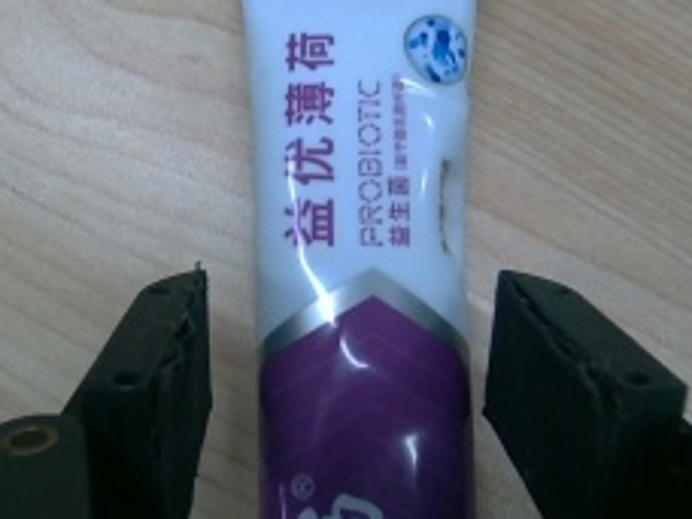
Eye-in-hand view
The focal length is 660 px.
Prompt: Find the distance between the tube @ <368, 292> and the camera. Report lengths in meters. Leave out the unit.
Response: 0.103

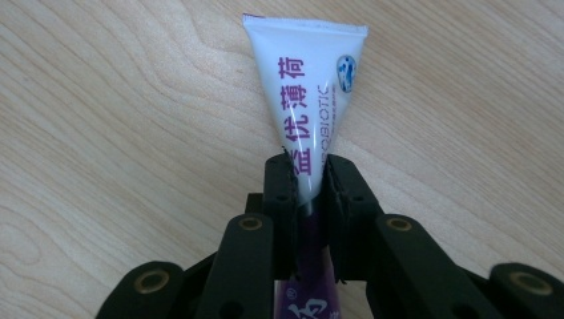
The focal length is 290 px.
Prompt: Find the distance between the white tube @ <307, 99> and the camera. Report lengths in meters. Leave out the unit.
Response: 0.084

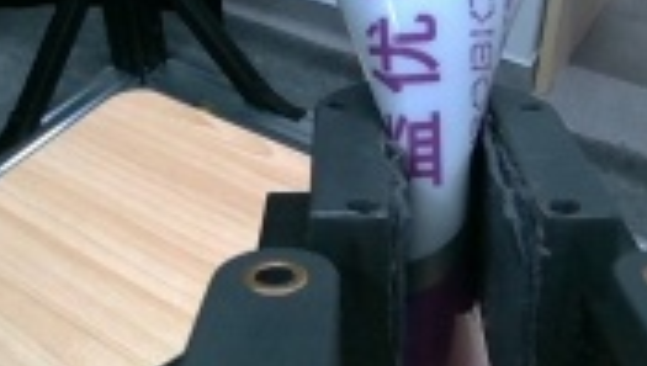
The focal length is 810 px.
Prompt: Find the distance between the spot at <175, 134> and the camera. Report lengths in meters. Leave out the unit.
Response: 0.534

